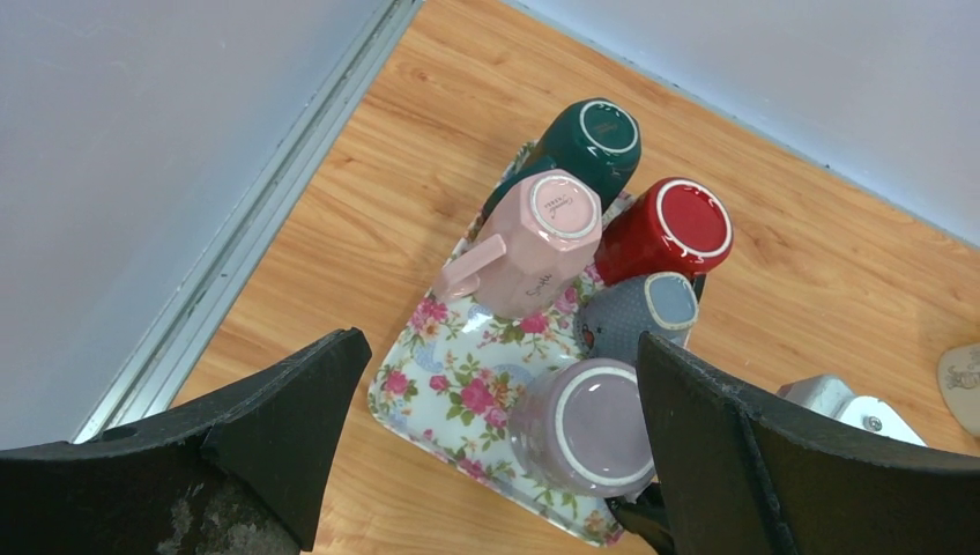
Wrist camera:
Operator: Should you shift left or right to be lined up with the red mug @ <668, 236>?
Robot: right
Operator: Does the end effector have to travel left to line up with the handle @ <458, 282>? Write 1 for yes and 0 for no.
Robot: 1
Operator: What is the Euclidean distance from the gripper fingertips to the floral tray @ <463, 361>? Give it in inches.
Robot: 9.5
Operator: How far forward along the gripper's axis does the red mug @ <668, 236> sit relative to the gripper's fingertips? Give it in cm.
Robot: 18.5
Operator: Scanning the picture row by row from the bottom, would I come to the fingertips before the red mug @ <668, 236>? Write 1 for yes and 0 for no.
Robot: 1
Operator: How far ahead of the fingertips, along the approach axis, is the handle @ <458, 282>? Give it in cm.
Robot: 15.9
